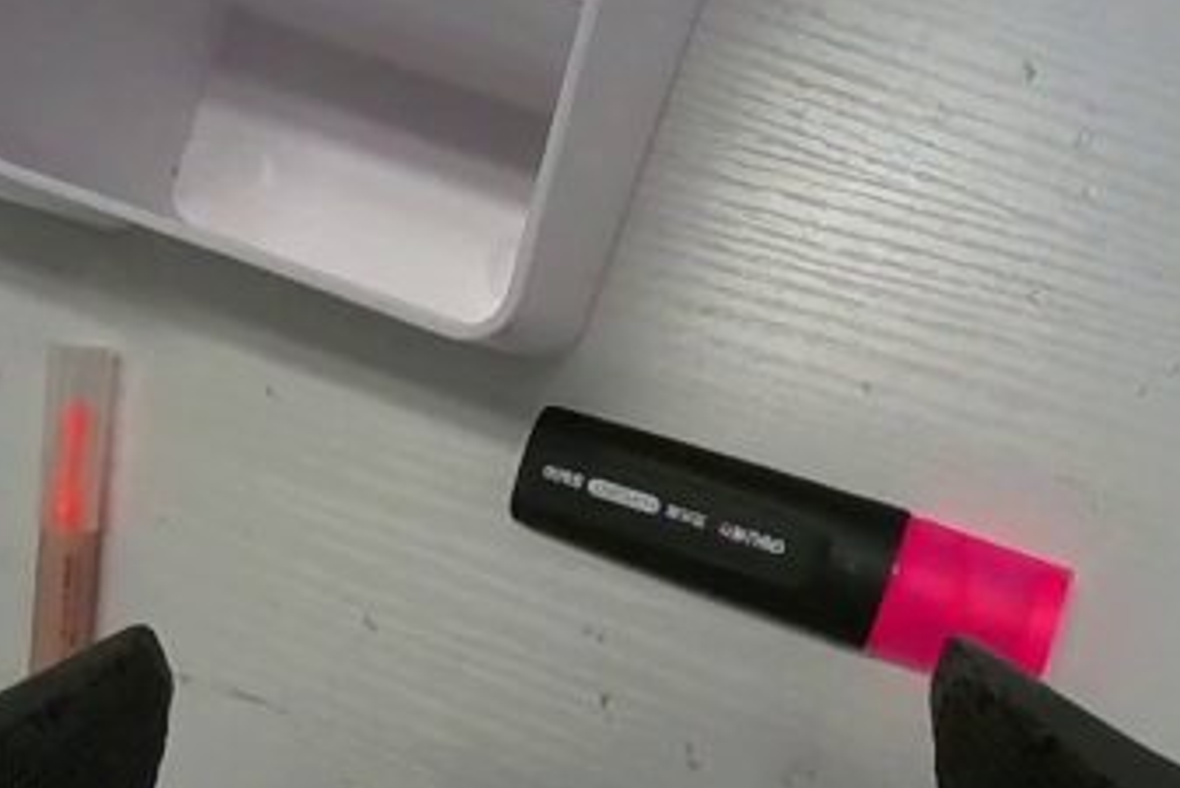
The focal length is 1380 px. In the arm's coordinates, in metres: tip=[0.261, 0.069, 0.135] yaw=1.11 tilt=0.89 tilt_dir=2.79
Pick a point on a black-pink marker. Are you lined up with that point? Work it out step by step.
Black-pink marker: pixel (782, 544)
Where the gripper would land, going straight down: (657, 591)
Gap right in the image ~ 0.024 m
Gap up in the image ~ 0.010 m
Image right, in the arm's axes = (cos(yaw), sin(yaw)) = (cos(1.11), sin(1.11)) = (0.445, 0.896)
Image up, in the arm's axes = (-sin(yaw), cos(yaw)) = (-0.896, 0.445)
Move = gap right * image right + gap up * image up = 0.024 * (0.445, 0.896) + 0.010 * (-0.896, 0.445) = (0.002, 0.026) m
Goal = tip + move = (0.261, 0.069) + (0.002, 0.026) = (0.263, 0.095) m
Length of the move = sqrt(0.002**2 + 0.026**2) = 0.026 m
Lined up (within 0.02 m)? 0.026 >= 0.02, so no
